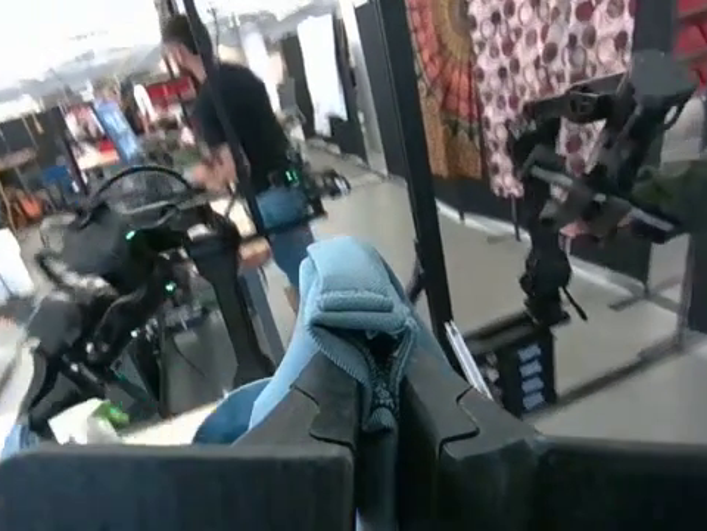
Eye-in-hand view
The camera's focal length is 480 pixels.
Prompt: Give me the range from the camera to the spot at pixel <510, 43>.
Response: About 2.70 meters from the camera.

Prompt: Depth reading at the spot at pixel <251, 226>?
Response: It's roughly 1.91 meters from the lens.

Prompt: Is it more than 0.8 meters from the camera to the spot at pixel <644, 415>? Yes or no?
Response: yes

